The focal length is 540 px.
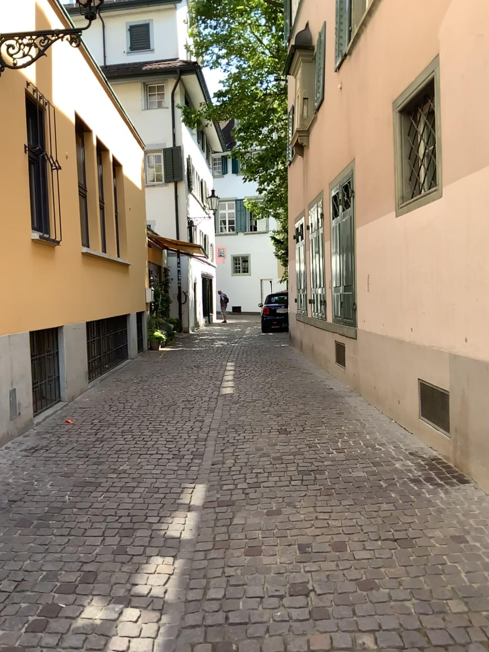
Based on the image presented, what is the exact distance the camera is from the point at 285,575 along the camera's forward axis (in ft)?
9.03

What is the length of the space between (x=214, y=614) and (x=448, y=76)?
3.88 m

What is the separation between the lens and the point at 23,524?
340 centimetres

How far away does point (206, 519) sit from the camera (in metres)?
3.46

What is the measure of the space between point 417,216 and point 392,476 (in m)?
2.23

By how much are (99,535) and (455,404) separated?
8.96 feet

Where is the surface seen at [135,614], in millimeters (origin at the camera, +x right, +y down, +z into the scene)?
(-510, 1338, 2498)

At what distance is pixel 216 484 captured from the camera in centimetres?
407

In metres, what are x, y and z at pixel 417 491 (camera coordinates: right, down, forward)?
(1.18, 1.15, 3.71)

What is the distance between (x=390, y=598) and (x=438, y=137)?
3.33 metres

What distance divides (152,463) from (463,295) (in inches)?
111

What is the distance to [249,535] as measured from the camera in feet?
10.6

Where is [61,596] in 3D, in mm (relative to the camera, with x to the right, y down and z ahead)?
(-900, 1327, 2641)

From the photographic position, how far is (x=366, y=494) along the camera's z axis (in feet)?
12.2

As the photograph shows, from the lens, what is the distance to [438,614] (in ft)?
7.77

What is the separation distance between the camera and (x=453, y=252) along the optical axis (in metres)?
4.11

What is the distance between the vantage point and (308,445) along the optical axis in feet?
16.1
